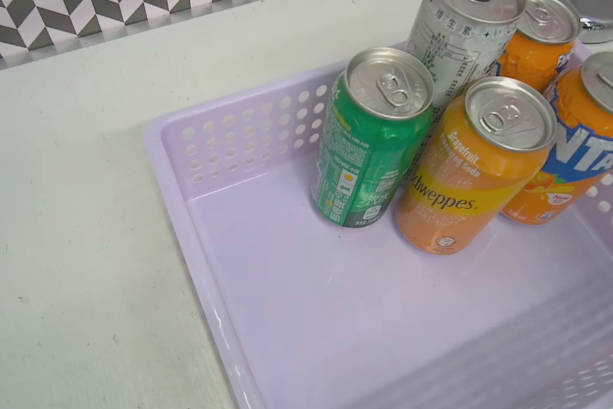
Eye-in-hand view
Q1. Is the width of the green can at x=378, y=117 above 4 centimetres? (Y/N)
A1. Y

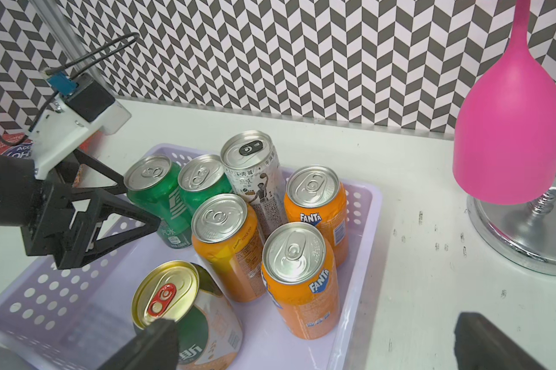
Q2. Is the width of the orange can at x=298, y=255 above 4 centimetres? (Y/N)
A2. Y

